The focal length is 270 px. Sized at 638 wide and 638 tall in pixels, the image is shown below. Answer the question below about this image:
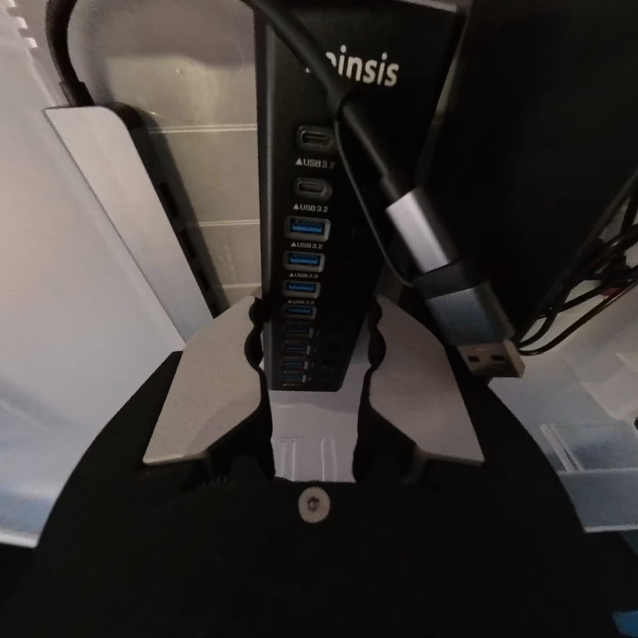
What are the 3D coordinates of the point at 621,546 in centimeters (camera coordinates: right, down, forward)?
(148.6, 111.9, 131.5)

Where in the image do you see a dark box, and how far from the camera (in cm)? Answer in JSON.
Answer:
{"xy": [535, 172], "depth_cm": 5.7}

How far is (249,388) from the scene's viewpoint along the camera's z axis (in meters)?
0.077

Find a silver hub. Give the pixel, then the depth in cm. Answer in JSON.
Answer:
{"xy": [114, 207], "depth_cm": 10.1}

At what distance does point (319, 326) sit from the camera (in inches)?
5.07

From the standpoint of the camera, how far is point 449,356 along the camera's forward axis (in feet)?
0.292

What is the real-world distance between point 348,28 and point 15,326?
21.9 cm

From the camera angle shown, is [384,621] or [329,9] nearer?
[384,621]

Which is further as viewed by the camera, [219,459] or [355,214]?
[355,214]

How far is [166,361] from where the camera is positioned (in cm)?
8.6

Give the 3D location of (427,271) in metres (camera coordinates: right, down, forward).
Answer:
(0.026, -0.011, 0.065)

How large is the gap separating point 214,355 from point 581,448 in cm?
19.6

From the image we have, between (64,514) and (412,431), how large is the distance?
7.4 centimetres

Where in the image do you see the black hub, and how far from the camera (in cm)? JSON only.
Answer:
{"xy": [310, 241], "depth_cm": 9.9}

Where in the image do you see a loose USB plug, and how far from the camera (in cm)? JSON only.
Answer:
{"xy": [483, 355], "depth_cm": 6.9}

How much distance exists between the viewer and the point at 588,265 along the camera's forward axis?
0.127m

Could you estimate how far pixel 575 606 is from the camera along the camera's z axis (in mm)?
41

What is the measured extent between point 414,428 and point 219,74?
0.393 ft

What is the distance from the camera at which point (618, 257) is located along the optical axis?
132 millimetres

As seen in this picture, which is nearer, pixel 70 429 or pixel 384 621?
pixel 384 621

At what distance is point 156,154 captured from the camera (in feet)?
0.324
